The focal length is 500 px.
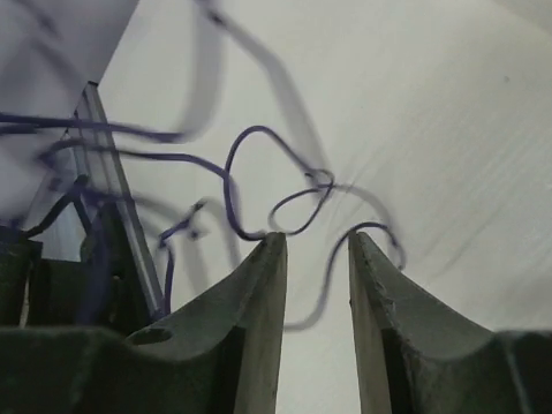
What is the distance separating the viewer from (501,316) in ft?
0.615

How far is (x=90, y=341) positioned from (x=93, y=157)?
0.557 meters

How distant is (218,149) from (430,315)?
301mm

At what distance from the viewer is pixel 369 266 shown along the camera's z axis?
10.9cm

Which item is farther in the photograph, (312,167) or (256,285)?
(312,167)

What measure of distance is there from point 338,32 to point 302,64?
0.032m

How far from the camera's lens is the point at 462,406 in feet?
0.138

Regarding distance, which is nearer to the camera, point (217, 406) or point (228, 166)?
point (217, 406)

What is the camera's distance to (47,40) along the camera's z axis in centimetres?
58.6

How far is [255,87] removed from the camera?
0.347 m

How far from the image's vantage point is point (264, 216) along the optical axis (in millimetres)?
314

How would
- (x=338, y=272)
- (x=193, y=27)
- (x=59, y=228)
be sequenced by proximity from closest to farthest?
(x=338, y=272) → (x=193, y=27) → (x=59, y=228)

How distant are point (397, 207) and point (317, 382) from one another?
0.098 meters

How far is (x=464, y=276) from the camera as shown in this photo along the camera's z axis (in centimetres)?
20.2

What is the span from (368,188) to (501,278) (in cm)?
8.3

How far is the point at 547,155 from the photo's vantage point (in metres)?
0.183

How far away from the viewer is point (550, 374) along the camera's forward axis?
31 millimetres

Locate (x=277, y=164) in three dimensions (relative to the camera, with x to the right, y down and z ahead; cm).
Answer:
(0.2, -2.7, 31.4)

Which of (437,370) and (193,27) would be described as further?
(193,27)

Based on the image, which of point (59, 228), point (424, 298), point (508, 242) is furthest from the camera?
point (59, 228)

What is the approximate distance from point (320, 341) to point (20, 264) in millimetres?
222

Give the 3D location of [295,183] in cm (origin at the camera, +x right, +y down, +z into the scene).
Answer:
(1.2, -1.4, 29.6)

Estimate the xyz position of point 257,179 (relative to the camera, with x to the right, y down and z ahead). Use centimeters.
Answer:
(-1.1, -1.8, 32.6)
